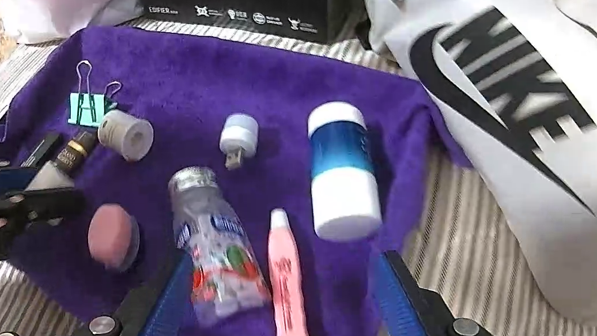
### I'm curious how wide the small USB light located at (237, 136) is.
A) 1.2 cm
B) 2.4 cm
B)

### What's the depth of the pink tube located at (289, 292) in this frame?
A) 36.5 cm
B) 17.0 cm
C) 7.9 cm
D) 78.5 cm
B)

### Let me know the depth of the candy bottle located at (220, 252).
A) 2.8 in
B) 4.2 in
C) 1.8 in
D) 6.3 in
D)

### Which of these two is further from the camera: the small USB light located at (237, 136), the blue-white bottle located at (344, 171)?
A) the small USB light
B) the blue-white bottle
A)

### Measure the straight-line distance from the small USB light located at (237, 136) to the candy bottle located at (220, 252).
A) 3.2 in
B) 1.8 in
A)

